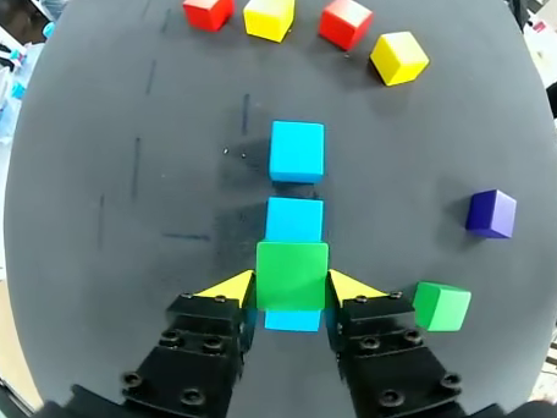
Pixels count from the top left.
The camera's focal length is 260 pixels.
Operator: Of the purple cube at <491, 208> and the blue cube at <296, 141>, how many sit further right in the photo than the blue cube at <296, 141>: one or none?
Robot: one
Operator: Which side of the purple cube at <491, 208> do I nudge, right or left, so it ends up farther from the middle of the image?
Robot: left
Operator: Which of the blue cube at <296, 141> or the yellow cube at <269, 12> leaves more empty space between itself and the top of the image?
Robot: the blue cube
